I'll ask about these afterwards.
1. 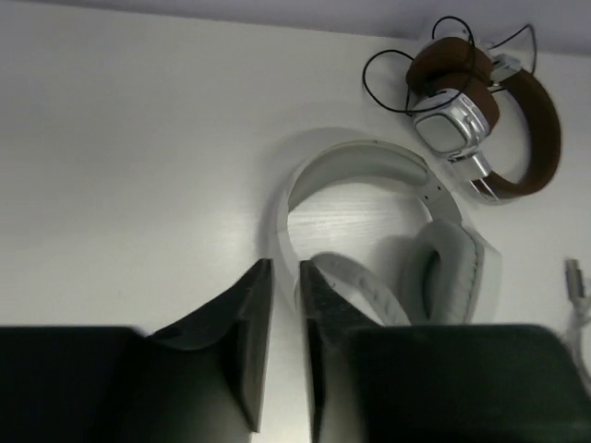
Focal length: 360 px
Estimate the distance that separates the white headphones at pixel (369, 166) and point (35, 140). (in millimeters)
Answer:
278 mm.
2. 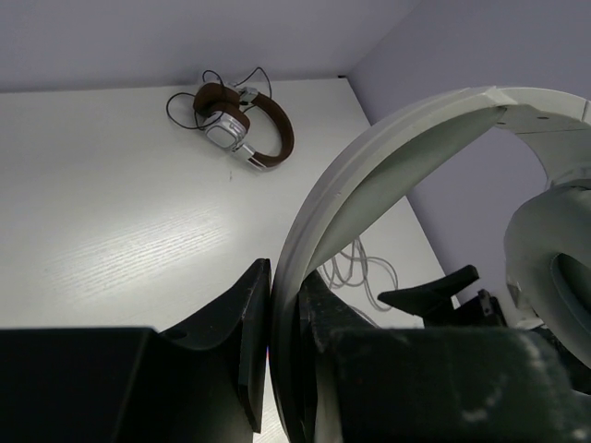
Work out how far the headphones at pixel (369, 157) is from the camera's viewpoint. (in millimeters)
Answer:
110 mm.
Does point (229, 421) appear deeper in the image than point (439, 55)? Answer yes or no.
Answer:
No.
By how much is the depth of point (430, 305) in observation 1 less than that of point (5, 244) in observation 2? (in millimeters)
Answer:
126 mm.
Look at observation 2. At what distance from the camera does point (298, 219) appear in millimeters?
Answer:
119 mm.
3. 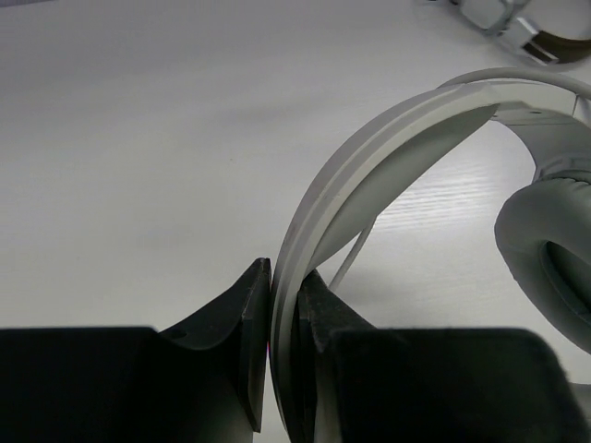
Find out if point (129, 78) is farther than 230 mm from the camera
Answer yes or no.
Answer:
Yes.
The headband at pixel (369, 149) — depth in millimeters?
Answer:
113 mm.
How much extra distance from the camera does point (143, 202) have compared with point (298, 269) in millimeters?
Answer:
294 mm.
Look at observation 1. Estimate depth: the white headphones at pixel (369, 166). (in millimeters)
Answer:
333 mm.
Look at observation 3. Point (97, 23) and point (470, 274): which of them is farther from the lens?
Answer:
Point (97, 23).
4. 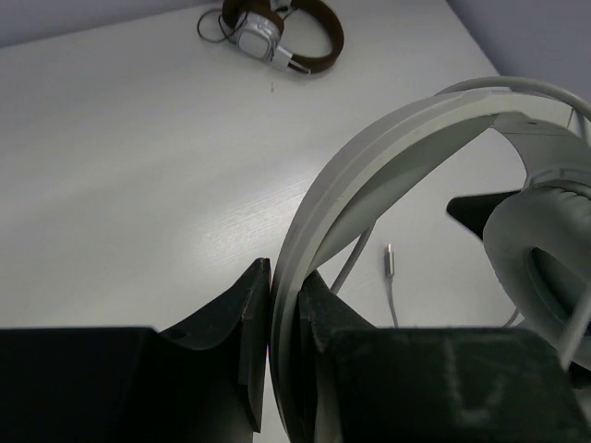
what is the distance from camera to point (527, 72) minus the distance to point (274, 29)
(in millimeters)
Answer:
142 mm.
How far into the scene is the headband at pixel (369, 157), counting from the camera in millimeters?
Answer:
110 mm.
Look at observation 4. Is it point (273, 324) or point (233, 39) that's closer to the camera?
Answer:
Point (273, 324).
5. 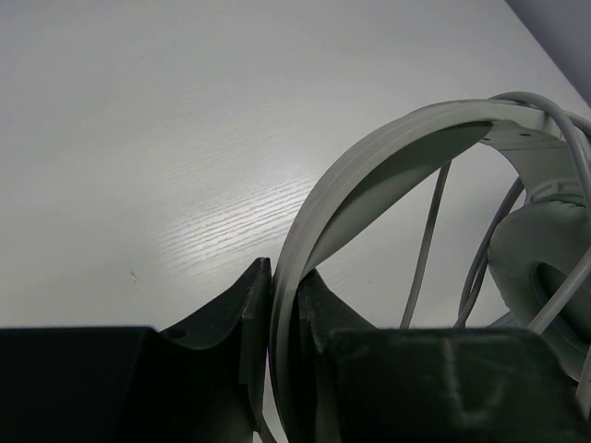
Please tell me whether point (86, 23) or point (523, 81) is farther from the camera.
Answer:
Point (523, 81).
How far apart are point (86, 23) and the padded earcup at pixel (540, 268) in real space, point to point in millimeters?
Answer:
457 mm.
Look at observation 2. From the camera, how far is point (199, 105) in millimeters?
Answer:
601 mm.
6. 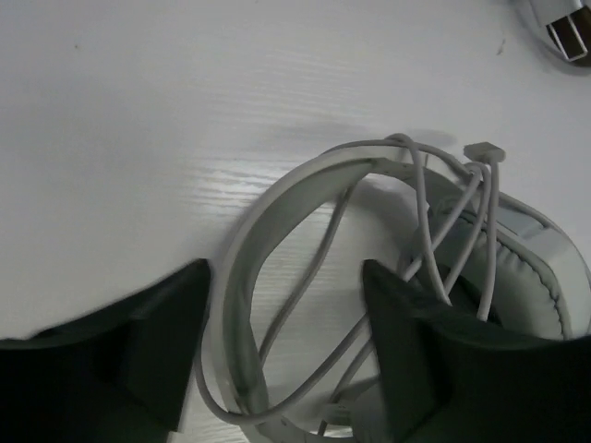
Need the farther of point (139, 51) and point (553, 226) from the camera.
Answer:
Point (139, 51).
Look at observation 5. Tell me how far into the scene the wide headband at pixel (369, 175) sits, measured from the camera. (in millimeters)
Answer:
116 mm.
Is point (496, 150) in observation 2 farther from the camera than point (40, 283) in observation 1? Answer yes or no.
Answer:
Yes.
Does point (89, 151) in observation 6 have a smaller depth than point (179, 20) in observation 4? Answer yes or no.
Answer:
Yes.
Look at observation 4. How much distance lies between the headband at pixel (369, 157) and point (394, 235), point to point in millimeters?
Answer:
454 mm.
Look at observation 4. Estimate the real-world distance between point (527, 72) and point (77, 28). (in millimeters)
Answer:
776 mm.
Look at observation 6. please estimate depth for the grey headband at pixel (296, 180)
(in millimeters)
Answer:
168 mm.
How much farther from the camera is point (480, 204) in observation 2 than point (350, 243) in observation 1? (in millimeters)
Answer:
458 mm.
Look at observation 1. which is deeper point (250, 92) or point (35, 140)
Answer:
Point (250, 92).
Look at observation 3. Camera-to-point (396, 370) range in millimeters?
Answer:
31 mm.
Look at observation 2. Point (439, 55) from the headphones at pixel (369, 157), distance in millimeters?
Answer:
794 mm.
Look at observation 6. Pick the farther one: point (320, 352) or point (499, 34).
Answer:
Point (499, 34).
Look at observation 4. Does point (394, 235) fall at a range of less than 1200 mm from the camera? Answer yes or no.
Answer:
Yes.
